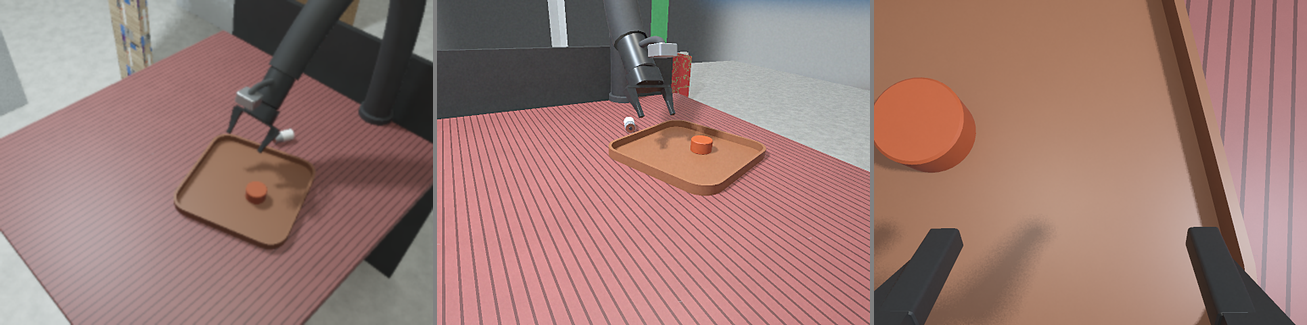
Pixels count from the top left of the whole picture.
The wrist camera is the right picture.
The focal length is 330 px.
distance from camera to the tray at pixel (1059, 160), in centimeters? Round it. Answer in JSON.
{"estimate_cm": 19}
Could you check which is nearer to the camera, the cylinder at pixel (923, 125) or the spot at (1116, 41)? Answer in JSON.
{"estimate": "cylinder at pixel (923, 125)"}
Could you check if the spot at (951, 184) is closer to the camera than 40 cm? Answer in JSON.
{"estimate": true}
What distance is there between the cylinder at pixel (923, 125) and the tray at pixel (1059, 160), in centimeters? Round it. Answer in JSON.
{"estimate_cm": 7}
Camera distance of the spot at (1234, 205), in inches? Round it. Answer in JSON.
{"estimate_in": 7}
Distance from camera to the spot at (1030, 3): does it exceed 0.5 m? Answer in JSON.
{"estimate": false}
